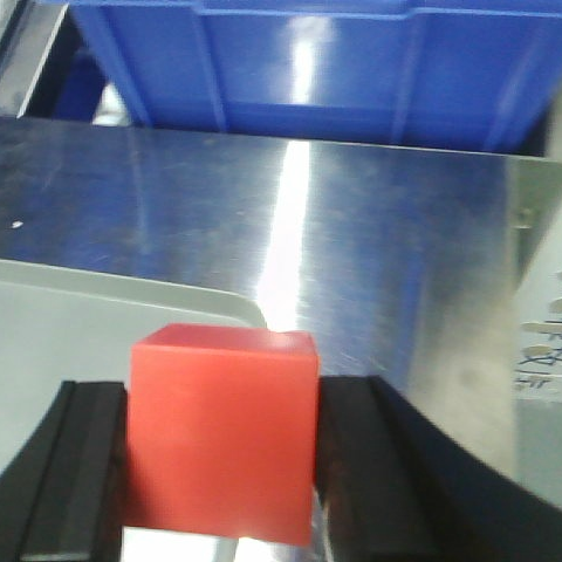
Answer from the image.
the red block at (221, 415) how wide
The red block at (221, 415): about 0.033 metres.

